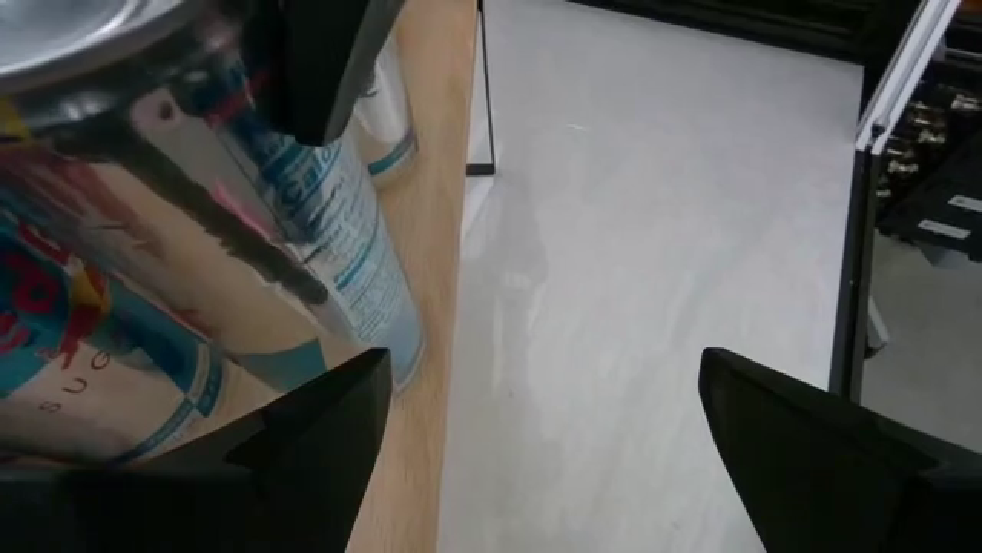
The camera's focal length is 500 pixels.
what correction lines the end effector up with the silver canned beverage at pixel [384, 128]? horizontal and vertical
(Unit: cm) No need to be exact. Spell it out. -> left by five centimetres, up by five centimetres
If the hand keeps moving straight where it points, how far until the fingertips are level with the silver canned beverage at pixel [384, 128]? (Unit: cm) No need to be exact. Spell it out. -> ten centimetres
